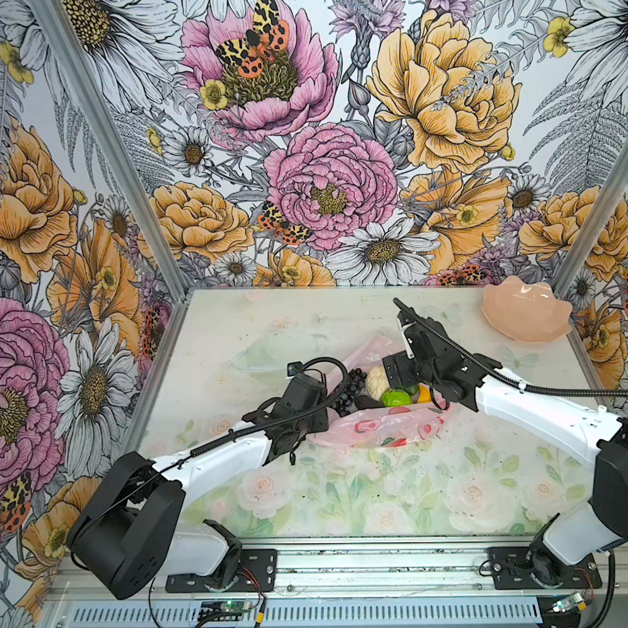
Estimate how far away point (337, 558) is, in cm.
78.8
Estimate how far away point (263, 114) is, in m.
0.883
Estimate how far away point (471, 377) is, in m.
0.602
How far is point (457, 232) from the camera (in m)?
1.127
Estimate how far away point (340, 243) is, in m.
1.154
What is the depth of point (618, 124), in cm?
90.1
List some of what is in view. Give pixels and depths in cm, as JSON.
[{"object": "pink scalloped bowl", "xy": [526, 312], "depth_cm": 113.8}]
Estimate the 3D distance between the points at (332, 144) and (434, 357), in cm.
58.8
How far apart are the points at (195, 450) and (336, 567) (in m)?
0.431
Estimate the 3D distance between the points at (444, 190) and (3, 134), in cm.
88.6
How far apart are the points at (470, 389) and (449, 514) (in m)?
0.372
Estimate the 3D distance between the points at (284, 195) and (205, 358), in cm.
48.1
